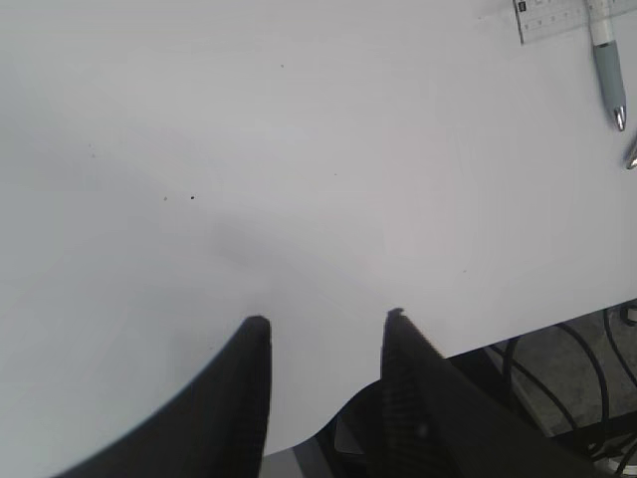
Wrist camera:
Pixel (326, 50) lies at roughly 9.8in from the camera.
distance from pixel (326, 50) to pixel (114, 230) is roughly 5.4in
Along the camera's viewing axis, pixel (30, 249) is 9.1in out.
